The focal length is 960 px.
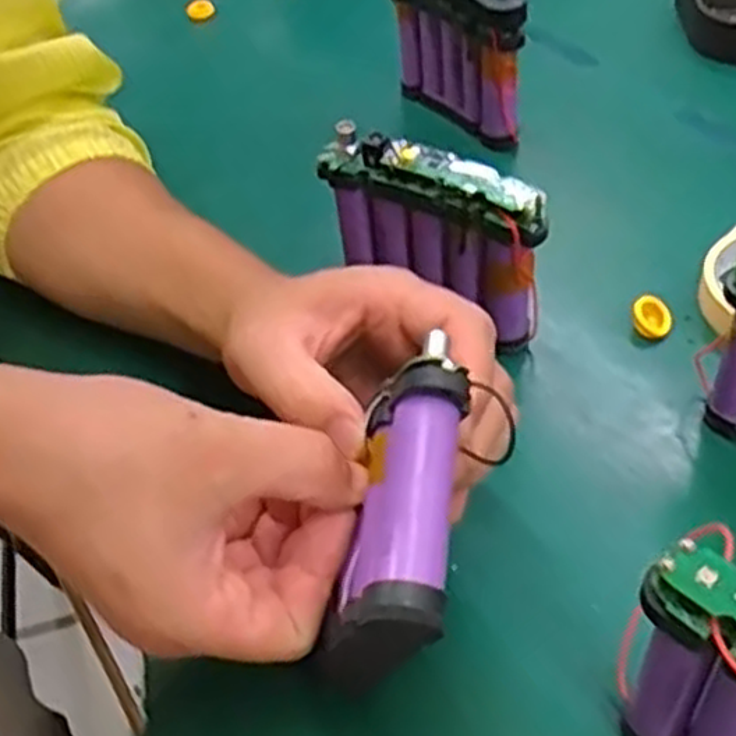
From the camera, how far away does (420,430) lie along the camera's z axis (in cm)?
29.8

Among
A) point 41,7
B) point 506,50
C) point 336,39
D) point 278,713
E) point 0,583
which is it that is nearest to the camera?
point 278,713

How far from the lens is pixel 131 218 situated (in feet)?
1.534

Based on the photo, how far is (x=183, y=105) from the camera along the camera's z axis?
2.740 feet

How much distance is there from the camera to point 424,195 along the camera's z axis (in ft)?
1.488

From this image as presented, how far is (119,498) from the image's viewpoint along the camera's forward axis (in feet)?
0.917

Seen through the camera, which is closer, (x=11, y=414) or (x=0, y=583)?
(x=11, y=414)

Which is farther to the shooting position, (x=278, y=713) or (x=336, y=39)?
(x=336, y=39)

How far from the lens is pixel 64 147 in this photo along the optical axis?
502 millimetres

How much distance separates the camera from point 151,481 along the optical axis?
28.3cm

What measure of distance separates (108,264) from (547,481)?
23.2cm

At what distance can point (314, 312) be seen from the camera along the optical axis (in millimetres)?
368

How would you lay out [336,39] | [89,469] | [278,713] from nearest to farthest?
1. [89,469]
2. [278,713]
3. [336,39]

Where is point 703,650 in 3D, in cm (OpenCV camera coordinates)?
(10.1, 8.5, 29.1)

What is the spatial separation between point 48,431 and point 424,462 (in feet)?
0.362

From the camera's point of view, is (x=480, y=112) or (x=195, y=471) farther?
(x=480, y=112)

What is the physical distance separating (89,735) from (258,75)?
75.9 cm

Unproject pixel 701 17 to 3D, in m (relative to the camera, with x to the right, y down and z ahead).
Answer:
(0.237, -0.249, 0.678)

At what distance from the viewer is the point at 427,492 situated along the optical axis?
0.288 m

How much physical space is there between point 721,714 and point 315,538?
14.0cm

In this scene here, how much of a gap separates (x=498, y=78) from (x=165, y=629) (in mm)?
403

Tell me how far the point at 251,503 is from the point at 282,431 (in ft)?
0.194

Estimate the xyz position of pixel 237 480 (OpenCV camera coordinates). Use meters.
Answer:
(-0.040, 0.035, 0.297)
